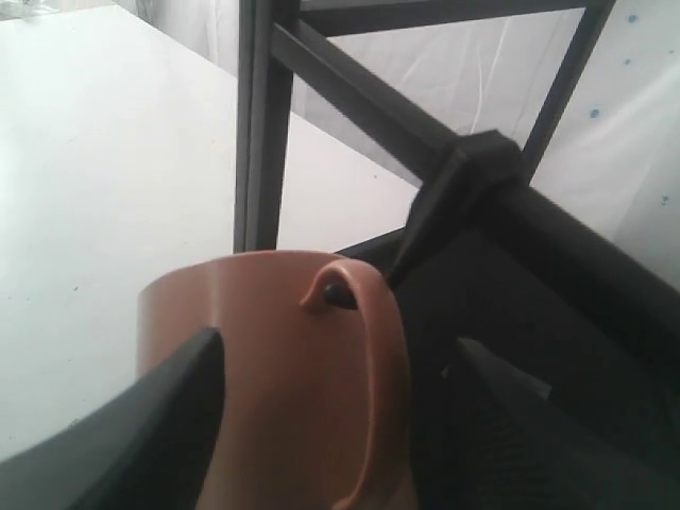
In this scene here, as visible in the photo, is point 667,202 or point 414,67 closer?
point 667,202

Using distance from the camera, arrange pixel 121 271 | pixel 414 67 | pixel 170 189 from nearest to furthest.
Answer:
1. pixel 121 271
2. pixel 170 189
3. pixel 414 67

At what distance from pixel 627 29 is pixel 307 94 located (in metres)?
0.51

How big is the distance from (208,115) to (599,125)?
501 mm

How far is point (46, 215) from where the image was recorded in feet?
1.80

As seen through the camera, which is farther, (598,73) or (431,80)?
(431,80)

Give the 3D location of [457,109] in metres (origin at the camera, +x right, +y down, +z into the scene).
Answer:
(0.162, -0.165, 0.714)

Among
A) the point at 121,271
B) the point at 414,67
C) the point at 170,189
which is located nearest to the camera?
the point at 121,271

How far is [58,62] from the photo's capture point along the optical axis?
0.81 metres

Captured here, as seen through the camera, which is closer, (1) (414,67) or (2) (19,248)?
(2) (19,248)

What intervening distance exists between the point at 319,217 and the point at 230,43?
0.53 metres

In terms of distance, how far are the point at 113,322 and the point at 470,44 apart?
1.698ft

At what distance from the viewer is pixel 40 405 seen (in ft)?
1.29

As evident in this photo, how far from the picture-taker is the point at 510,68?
2.089ft

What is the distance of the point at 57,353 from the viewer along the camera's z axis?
42.7 cm

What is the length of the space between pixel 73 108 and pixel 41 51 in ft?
0.66

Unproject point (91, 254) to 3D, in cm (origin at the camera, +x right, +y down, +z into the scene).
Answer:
(-24.0, 2.3, 51.4)

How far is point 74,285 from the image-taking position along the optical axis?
0.48 meters

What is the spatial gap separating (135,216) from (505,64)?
465 mm

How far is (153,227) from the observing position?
55.3 centimetres

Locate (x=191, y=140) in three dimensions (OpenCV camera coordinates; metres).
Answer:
(-0.192, -0.119, 0.689)

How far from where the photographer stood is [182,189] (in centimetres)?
60.9

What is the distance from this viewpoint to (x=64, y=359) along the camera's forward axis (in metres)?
0.42
